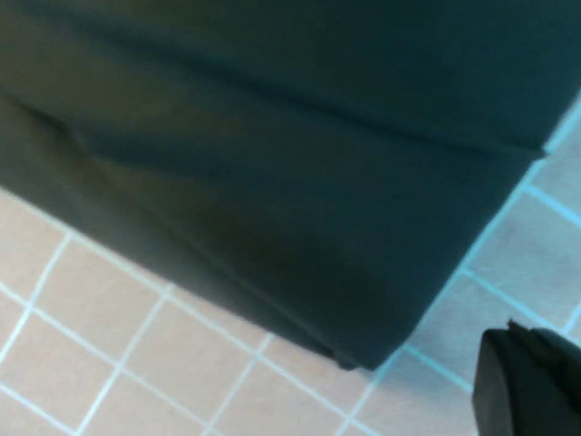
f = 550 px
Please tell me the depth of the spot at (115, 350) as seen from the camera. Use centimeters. Around 24.3 cm.
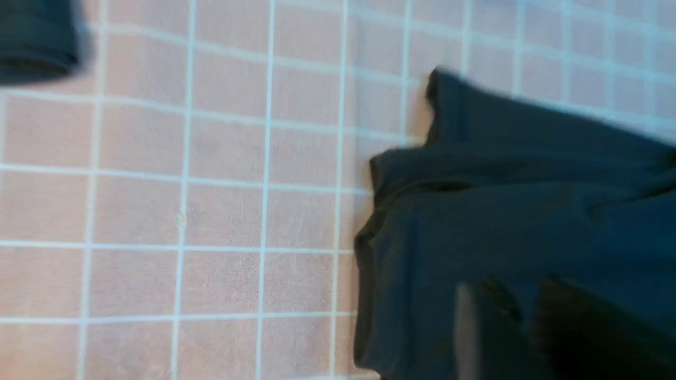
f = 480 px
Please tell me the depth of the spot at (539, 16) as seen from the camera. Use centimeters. Around 35.6 cm.
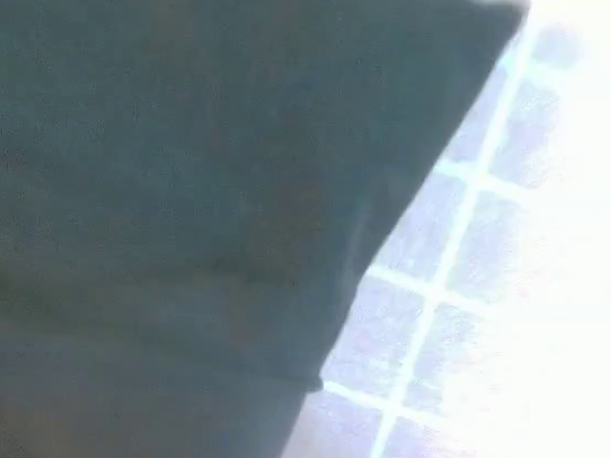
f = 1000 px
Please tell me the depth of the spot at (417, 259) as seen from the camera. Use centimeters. Around 31.7 cm.
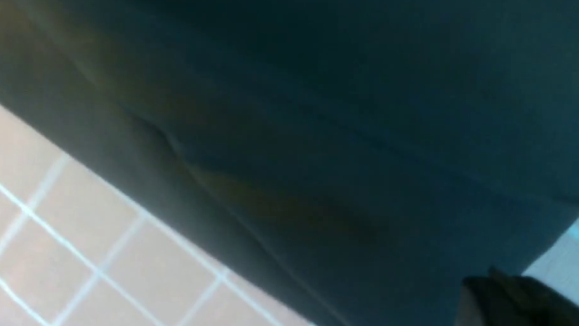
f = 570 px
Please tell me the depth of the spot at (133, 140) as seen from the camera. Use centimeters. Around 24.7 cm.
